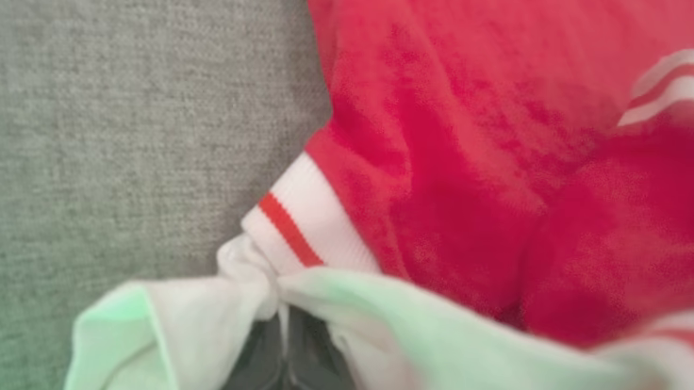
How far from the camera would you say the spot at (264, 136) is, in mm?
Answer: 102 millimetres
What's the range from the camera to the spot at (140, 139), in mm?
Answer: 91 millimetres
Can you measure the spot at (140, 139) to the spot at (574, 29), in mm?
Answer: 146 millimetres
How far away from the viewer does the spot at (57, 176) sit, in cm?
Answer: 8.3 centimetres
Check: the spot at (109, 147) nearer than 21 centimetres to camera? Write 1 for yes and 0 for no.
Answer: 1
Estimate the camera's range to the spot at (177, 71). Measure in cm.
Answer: 9.6 centimetres
